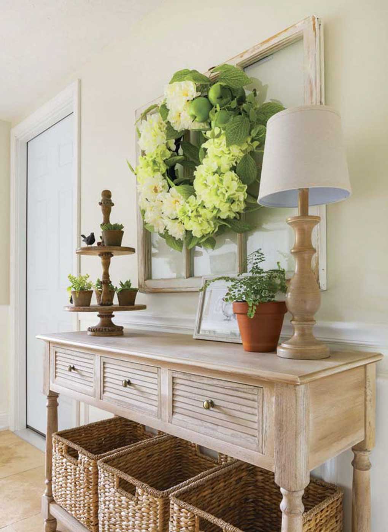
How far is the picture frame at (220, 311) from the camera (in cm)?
161.0
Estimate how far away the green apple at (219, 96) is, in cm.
162.0
